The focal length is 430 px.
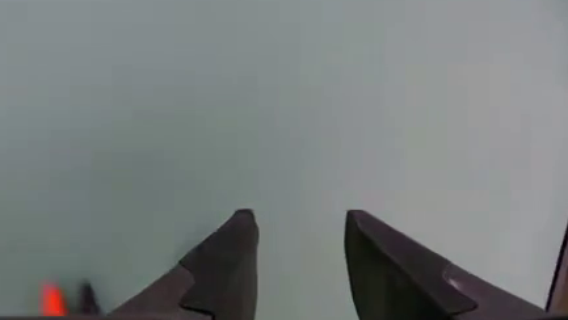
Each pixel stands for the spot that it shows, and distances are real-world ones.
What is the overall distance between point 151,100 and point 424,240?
16.5 centimetres

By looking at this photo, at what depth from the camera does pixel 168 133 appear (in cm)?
15.7

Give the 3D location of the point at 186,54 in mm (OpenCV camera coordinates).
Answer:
(-37, -40, 161)

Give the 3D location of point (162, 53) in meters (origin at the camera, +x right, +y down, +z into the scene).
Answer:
(-0.046, -0.040, 0.155)

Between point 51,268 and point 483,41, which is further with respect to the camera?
point 483,41

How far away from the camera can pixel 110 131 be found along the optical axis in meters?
0.145

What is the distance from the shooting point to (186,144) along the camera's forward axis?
0.527ft

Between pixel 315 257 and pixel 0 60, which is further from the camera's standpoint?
pixel 315 257

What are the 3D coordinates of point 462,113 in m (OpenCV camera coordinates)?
(0.105, -0.028, 0.256)

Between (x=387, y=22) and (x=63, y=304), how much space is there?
193 mm

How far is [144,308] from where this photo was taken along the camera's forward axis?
0.194 feet

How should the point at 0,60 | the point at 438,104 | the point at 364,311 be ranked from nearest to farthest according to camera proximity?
the point at 364,311, the point at 0,60, the point at 438,104

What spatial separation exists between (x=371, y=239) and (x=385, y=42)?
0.157 m

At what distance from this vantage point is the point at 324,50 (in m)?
0.198

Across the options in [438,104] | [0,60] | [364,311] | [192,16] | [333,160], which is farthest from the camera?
[438,104]

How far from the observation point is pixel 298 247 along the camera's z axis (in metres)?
0.189

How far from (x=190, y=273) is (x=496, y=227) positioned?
0.256 metres

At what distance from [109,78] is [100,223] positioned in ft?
0.166

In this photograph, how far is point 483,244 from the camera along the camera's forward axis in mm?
268

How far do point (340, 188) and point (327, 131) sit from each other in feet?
0.091

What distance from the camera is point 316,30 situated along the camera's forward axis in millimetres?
196

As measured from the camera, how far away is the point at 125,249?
0.484 ft
